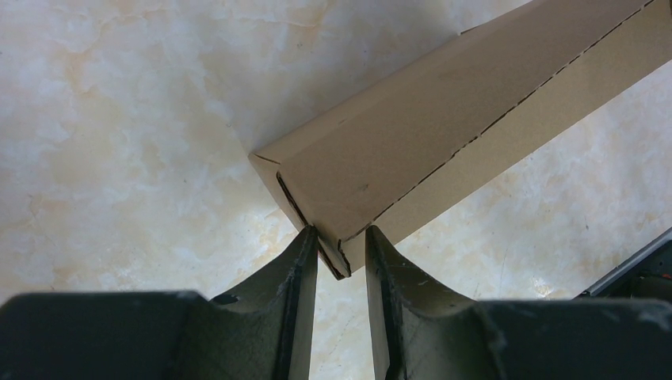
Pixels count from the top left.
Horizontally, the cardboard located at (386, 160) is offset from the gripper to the right.
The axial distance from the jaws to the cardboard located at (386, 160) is 3 cm.
